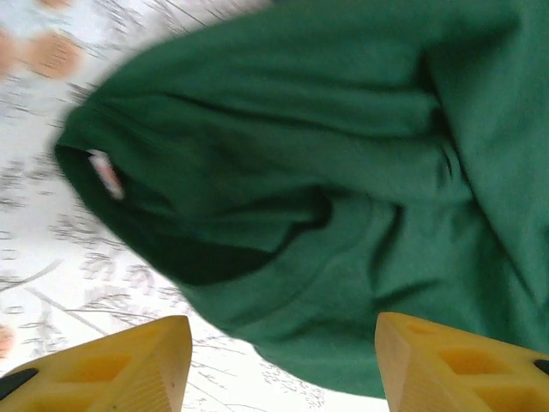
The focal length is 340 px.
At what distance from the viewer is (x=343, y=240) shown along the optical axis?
192 mm

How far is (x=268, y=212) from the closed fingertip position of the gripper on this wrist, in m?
0.103

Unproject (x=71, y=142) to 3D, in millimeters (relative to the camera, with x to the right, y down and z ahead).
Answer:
(-106, -33, 170)

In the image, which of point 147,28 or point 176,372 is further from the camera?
point 147,28

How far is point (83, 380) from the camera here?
0.069m

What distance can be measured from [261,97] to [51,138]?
0.122m

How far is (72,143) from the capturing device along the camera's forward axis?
17.0 cm

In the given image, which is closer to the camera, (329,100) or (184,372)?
(184,372)

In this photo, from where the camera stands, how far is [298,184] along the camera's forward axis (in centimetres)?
19.1

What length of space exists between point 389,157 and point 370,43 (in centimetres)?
6.0

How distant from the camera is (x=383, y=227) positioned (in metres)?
0.194

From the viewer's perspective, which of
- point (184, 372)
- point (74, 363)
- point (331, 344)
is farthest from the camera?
point (331, 344)

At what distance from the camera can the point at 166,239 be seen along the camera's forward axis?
0.619 ft

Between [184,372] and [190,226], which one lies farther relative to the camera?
[190,226]

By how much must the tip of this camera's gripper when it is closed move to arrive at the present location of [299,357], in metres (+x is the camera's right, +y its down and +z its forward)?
(0.010, 0.048, 0.089)

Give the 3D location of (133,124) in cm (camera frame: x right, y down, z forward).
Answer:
(-8.0, -4.6, 18.4)

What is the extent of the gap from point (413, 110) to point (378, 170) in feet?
0.131

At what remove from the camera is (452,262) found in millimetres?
196

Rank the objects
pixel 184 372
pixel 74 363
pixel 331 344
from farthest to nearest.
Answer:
pixel 331 344 > pixel 184 372 > pixel 74 363

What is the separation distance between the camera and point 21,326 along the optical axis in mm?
179

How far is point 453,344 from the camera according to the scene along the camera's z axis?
0.232 feet

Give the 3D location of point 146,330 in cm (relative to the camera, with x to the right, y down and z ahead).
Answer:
(-3.2, 3.0, 8.1)

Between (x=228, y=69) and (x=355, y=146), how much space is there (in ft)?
0.268

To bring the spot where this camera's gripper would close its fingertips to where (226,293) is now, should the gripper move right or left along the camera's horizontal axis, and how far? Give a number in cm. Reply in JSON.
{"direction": "left", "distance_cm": 2.9}

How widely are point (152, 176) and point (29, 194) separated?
0.070 meters

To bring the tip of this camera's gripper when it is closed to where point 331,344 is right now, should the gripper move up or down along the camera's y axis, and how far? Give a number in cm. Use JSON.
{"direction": "down", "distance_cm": 4.1}

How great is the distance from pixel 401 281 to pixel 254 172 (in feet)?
0.352
